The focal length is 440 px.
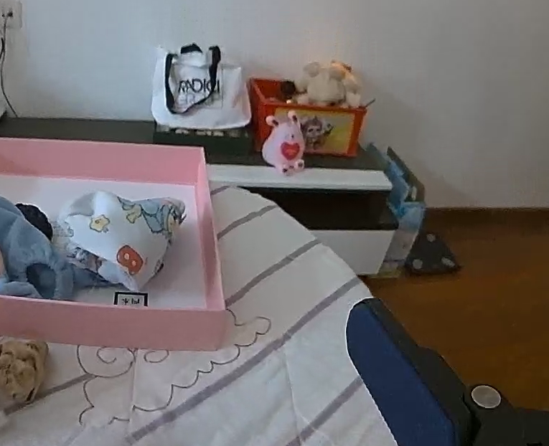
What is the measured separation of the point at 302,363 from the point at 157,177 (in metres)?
0.274

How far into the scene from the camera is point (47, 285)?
0.308 metres

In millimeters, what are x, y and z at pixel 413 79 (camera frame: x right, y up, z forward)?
(537, 505, 1531)

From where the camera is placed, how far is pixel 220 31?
1273 millimetres

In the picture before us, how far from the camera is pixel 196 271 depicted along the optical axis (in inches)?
15.28

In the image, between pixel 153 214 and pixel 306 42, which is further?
pixel 306 42

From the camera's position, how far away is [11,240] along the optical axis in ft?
0.990

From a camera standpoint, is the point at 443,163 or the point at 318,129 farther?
the point at 443,163

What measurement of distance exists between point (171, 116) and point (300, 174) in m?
0.409

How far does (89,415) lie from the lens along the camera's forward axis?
9.88 inches

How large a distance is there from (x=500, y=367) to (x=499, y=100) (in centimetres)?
105.5

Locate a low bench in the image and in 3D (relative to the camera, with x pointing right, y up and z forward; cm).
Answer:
(236,165), at (-10.4, 15.6, 121.0)

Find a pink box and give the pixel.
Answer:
(92, 323)

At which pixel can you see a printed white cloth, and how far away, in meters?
(125, 234), 0.300 meters

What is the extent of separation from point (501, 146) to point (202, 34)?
1.421m

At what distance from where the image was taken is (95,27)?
1.165 meters

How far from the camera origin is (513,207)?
6.862ft

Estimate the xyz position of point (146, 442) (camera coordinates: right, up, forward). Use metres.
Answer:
(-0.071, -0.140, 0.245)

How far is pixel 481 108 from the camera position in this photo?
1682mm

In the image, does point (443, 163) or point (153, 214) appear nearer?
point (153, 214)

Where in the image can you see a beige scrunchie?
(21,366)

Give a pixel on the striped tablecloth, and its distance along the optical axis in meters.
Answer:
[272,431], 0.272 meters
